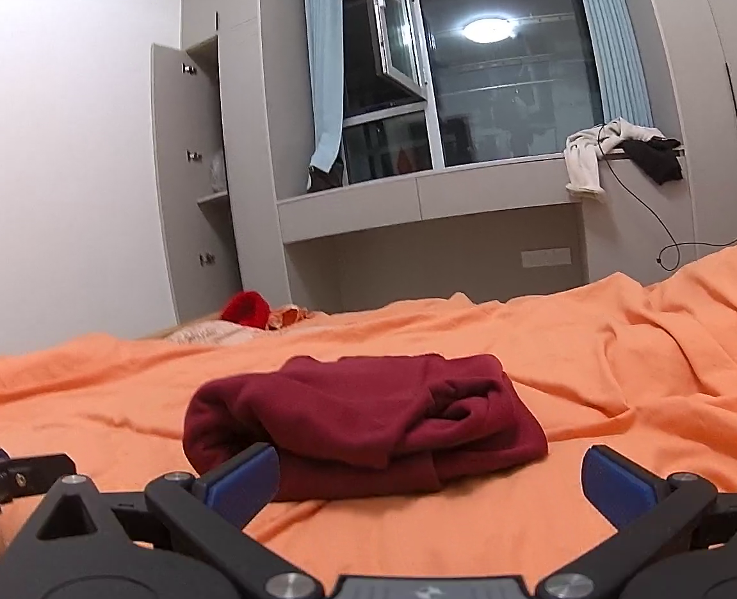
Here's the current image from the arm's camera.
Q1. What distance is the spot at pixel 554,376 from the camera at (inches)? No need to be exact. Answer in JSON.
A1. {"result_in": 18}

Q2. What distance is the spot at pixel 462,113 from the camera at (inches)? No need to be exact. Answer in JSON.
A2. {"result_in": 106}

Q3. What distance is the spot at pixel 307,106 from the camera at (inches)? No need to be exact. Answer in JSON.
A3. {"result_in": 101}

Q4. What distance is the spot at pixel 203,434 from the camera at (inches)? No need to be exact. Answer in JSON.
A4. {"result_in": 13}

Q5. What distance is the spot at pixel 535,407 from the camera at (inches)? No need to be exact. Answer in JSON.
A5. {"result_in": 16}

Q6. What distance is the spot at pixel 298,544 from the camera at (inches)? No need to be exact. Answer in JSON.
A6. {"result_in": 10}

